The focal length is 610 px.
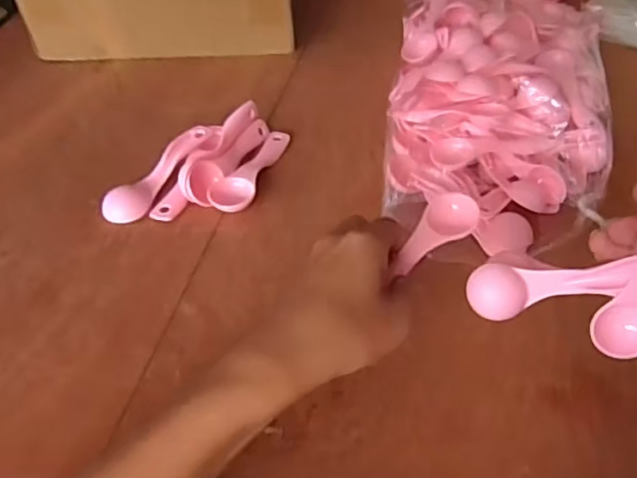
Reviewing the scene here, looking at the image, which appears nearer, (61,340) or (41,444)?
(41,444)

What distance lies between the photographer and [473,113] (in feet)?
1.648

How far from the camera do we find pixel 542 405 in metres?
0.366

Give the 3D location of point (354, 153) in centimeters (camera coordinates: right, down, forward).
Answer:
(3.6, -7.8, 56.0)

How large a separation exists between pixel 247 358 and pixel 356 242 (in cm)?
9.1

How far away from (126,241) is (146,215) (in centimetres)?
2.6

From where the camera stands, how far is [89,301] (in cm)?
46.4

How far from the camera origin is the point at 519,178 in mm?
492

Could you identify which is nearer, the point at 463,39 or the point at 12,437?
the point at 12,437

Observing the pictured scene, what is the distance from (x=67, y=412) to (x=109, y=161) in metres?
0.242

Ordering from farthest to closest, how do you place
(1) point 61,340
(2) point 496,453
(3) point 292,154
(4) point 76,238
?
1. (3) point 292,154
2. (4) point 76,238
3. (1) point 61,340
4. (2) point 496,453

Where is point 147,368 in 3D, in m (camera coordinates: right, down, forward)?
(-0.105, 0.083, 0.412)

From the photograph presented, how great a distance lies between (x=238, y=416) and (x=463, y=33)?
1.424 feet

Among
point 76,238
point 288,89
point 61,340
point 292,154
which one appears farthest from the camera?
point 288,89

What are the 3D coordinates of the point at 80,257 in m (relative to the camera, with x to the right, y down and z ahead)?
(-0.171, 0.014, 0.491)

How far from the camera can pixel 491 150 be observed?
1.663 feet

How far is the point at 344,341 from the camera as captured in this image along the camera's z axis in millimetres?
310

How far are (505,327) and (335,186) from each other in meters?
0.199

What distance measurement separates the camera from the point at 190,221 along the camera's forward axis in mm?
508

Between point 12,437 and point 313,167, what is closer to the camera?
point 12,437

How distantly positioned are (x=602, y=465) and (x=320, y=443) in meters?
0.169

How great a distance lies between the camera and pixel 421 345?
399 mm

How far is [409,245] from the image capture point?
38.3cm
